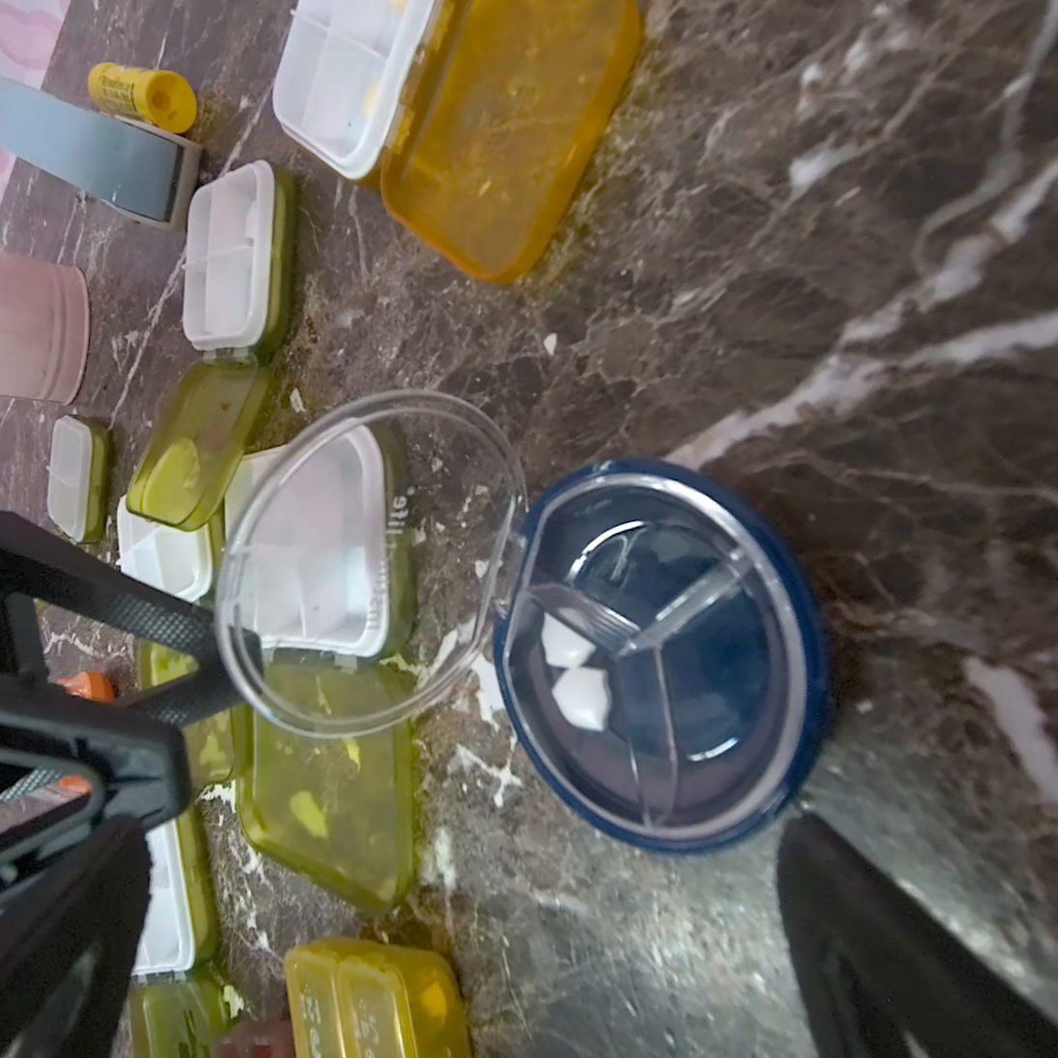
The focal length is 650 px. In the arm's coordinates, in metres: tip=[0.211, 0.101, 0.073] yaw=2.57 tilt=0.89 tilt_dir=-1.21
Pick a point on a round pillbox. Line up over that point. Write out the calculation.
Round pillbox: pixel (660, 660)
Going straight down, the gripper lands at: (653, 746)
Error right in the image ≈ -0.001 m
Error up in the image ≈ 0.016 m
Image right, in the arm's axes = (cos(yaw), sin(yaw)) = (cos(2.57), sin(2.57)) = (-0.841, 0.541)
Image up, in the arm's axes = (-sin(yaw), cos(yaw)) = (-0.541, -0.841)
Move = error right × image right + error up × image up = -0.001 × (-0.841, 0.541) + 0.016 × (-0.541, -0.841) = (-0.008, -0.014) m
New position = tip + move = (0.211, 0.101) + (-0.008, -0.014) = (0.203, 0.087) m
Distance to move = √((-0.008)² + (-0.014)²) = 0.016 m
Lined up before moving (within 0.02 m)? 0.016 < 0.02, so yes
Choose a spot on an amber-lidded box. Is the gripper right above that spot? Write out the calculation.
Amber-lidded box: pixel (501, 110)
Going straight down, the gripper lands at: (653, 746)
Error right in the image ≈ -0.053 m
Error up in the image ≈ 0.149 m
Image right, in the arm's axes = (cos(yaw), sin(yaw)) = (cos(2.57), sin(2.57)) = (-0.841, 0.541)
Image up, in the arm's axes = (-sin(yaw), cos(yaw)) = (-0.541, -0.841)
Move = error right × image right + error up × image up = -0.053 × (-0.841, 0.541) + 0.149 × (-0.541, -0.841) = (-0.036, -0.154) m
New position = tip + move = (0.211, 0.101) + (-0.036, -0.154) = (0.175, -0.053) m
Distance to move = √((-0.036)² + (-0.154)²) = 0.158 m
Lined up (within 0.02 m)? 0.158 ≥ 0.02, so no
